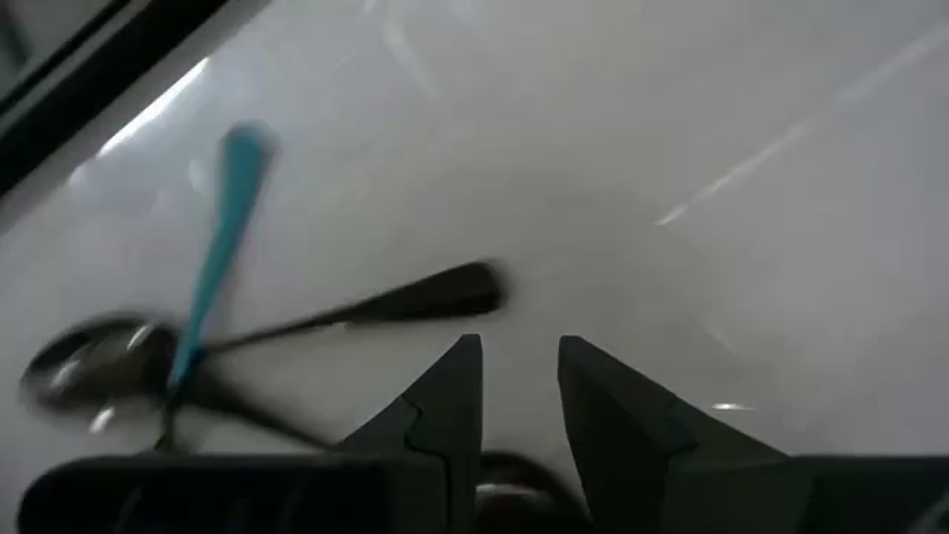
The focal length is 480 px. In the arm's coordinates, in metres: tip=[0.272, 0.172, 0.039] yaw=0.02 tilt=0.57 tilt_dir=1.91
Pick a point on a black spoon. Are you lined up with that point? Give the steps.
Black spoon: at (401, 301)
Going straight down, the gripper lands at: (539, 357)
Error right in the image ≈ -0.047 m
Error up in the image ≈ 0.019 m
Image right, in the arm's axes = (cos(yaw), sin(yaw)) = (cos(0.02), sin(0.02)) = (1.000, 0.020)
Image up, in the arm's axes = (-sin(yaw), cos(yaw)) = (-0.020, 1.000)
Move = error right × image right + error up × image up = -0.047 × (1.000, 0.020) + 0.019 × (-0.020, 1.000) = (-0.047, 0.018) m
New position = tip + move = (0.272, 0.172) + (-0.047, 0.018) = (0.225, 0.190) m
Length of the move = √((-0.047)² + 0.018²) = 0.050 m
Lined up (within 0.02 m)? 0.050 ≥ 0.02, so no
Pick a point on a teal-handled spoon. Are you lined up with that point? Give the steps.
Teal-handled spoon: at (215, 244)
Going straight down, the gripper lands at: (539, 357)
Error right in the image ≈ -0.123 m
Error up in the image ≈ 0.043 m
Image right, in the arm's axes = (cos(yaw), sin(yaw)) = (cos(0.02), sin(0.02)) = (1.000, 0.020)
Image up, in the arm's axes = (-sin(yaw), cos(yaw)) = (-0.020, 1.000)
Move = error right × image right + error up × image up = -0.123 × (1.000, 0.020) + 0.043 × (-0.020, 1.000) = (-0.124, 0.041) m
New position = tip + move = (0.272, 0.172) + (-0.124, 0.041) = (0.148, 0.213) m
Length of the move = √((-0.124)² + 0.041²) = 0.131 m
Lined up (within 0.02 m)? 0.131 ≥ 0.02, so no
